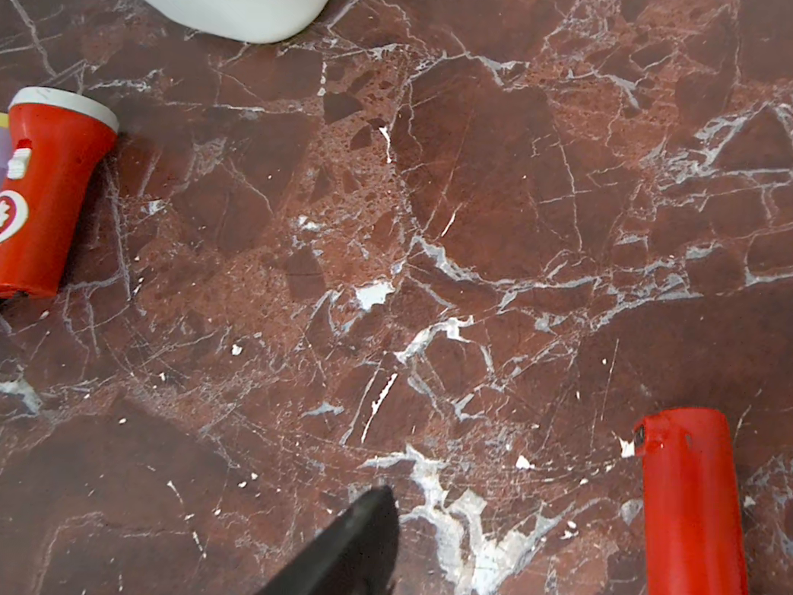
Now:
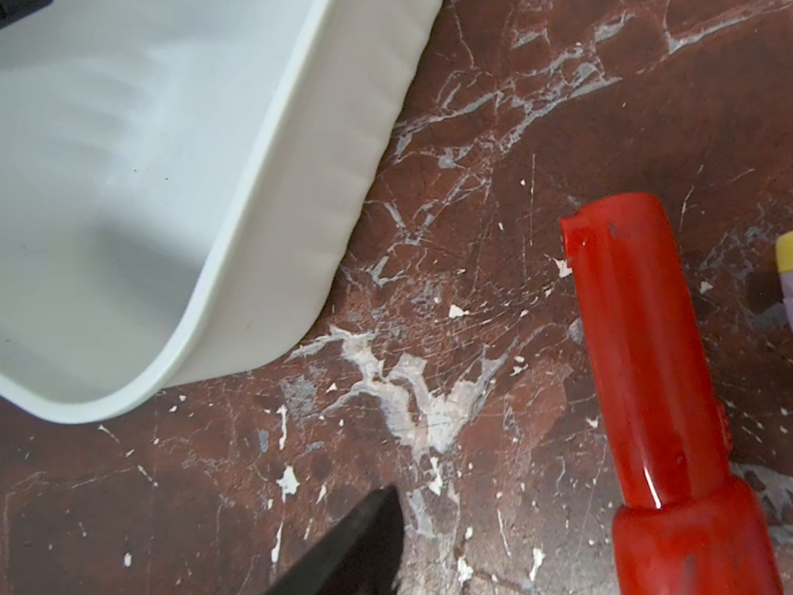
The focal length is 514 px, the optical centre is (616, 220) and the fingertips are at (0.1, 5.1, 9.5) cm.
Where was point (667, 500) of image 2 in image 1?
out of view
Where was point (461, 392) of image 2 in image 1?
[512, 543]
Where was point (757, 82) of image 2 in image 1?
out of view
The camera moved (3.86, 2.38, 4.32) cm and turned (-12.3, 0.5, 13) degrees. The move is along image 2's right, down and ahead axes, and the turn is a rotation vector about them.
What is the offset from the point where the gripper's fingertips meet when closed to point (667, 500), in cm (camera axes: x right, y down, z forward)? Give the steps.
In image 1: out of view, so can't triangulate
Depth ≈ 14.5 cm
Right of the camera ≈ 1.5 cm
Down from the camera ≈ 7.4 cm
From the fingertips = (right, down, depth) - fingertips = (1.5, 7.4, 14.5) - (0.1, 5.1, 9.5) = (1.4, 2.3, 5.0) cm
Is that point where the fingertips would close? no
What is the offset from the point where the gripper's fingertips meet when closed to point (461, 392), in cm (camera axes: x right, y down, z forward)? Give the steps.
In image 1: (512, 543)
Lens distortion: small
Without the rotation = (512, 543) rotated by (12.3, -0.5, -13) degrees = (574, 420)
Parallax in x = 574 - 461 = 113 px
Pixels from centre = 574 - 616 = -42 px
Depth = (focal length · move right - pixels from centre · move ahead) / parallax = (514 · 3.86 - (-42) · 4.32) / 113 = (1984.04 - (-181.44)) / 113 = 2165.48 / 113 = 19.2 cm
Right of the camera ≈ -5.8 cm
Down from the camera ≈ 6.0 cm
From the fingertips = (right, down, depth) - fingertips = (-5.8, 6.0, 19.2) - (0.1, 5.1, 9.5) = (-5.9, 0.9, 9.7) cm
Is that point where the fingertips would close? no
